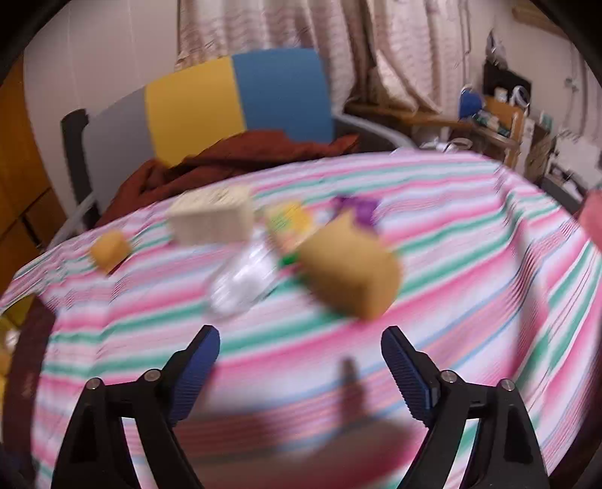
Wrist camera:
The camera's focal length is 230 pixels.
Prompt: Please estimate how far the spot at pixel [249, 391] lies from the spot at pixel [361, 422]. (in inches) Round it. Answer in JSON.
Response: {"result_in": 3}

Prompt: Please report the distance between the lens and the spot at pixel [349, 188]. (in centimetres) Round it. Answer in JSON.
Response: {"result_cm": 32}

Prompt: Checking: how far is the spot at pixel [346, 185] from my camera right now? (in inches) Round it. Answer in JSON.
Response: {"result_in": 13}

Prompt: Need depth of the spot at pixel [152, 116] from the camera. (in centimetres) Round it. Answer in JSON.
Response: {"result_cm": 64}

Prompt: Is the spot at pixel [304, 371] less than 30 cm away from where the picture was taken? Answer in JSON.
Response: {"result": true}

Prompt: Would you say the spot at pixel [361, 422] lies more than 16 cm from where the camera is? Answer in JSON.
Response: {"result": false}

